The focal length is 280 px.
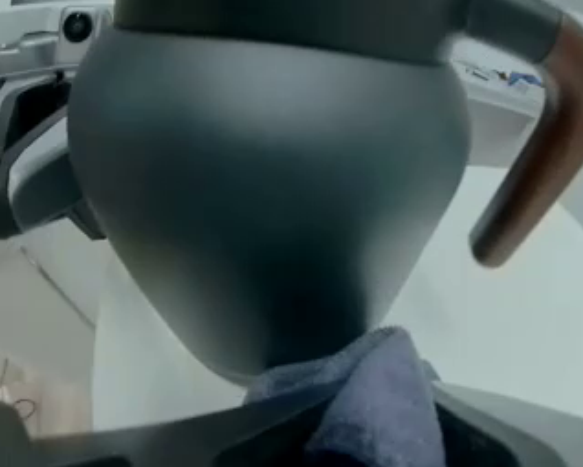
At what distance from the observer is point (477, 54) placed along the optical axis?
149.4 centimetres

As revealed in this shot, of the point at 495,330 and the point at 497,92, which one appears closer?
the point at 495,330

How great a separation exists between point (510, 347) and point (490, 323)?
2.8cm

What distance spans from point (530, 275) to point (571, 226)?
19.5cm

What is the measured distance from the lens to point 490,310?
0.200m

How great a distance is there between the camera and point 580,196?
0.882 metres

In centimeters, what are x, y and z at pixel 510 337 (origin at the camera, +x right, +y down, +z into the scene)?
(18.5, 9.5, 18.0)

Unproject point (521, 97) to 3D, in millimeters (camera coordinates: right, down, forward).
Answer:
(1082, -720, 975)

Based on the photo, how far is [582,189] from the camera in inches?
34.14

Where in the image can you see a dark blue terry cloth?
(382, 422)

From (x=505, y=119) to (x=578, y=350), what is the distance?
1.801m

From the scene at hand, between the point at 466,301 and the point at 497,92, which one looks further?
the point at 497,92

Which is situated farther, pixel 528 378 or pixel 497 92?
pixel 497 92

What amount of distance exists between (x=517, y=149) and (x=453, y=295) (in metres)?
1.691

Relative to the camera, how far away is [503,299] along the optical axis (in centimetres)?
20.7

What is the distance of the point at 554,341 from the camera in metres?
0.169

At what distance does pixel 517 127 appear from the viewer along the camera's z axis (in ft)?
4.064

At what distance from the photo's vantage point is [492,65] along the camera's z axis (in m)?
1.378
